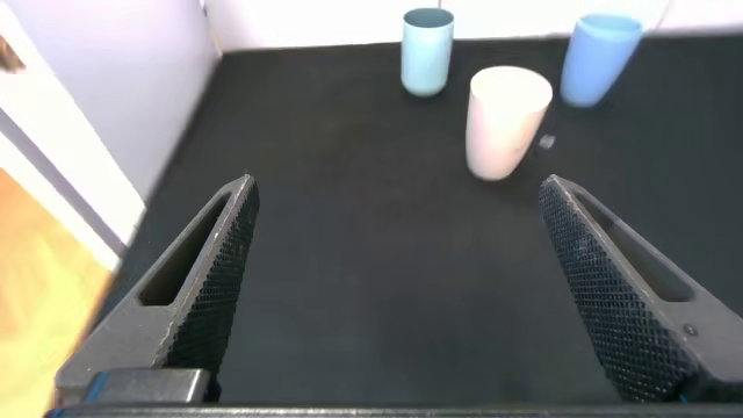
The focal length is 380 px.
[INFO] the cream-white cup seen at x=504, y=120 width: 7.1 cm
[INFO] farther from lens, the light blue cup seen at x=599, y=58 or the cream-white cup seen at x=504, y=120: the light blue cup
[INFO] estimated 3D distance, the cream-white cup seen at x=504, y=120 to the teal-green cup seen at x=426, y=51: 19.0 cm
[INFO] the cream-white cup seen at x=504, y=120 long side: 11.9 cm
